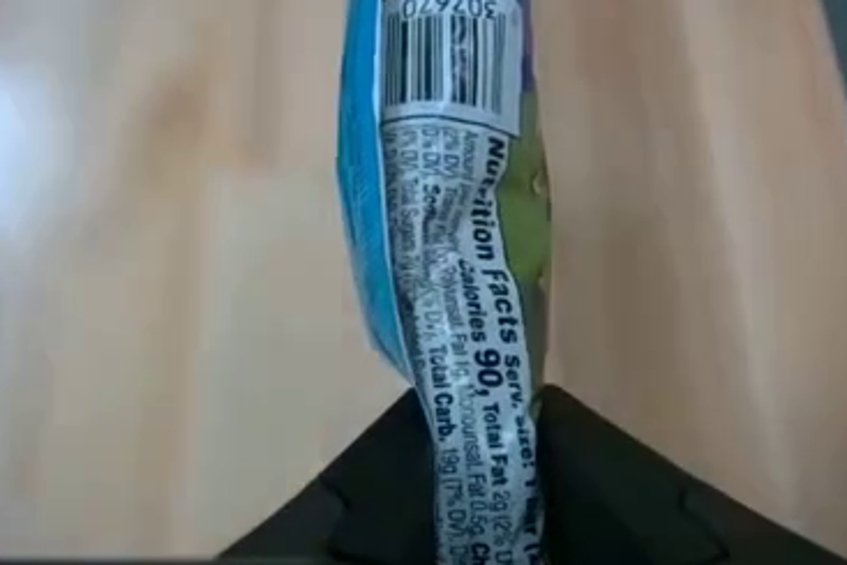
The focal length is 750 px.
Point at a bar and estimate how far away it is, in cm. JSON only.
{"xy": [451, 148], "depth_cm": 8.9}
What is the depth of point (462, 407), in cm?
8.8
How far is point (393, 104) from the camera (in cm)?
9.1
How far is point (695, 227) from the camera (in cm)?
15.7
